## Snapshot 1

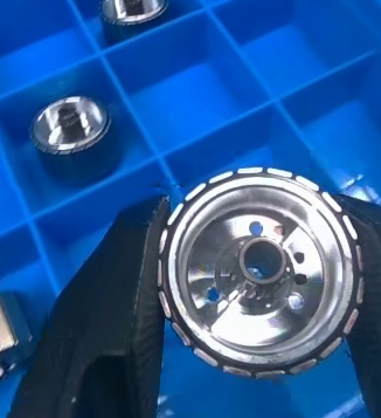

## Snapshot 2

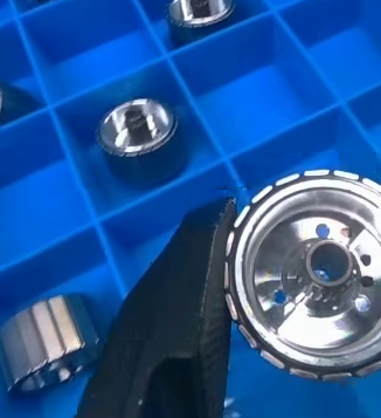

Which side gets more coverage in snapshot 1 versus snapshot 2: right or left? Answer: right
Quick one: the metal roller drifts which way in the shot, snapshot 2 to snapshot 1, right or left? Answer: left
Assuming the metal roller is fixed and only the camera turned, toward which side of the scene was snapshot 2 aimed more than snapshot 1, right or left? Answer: left
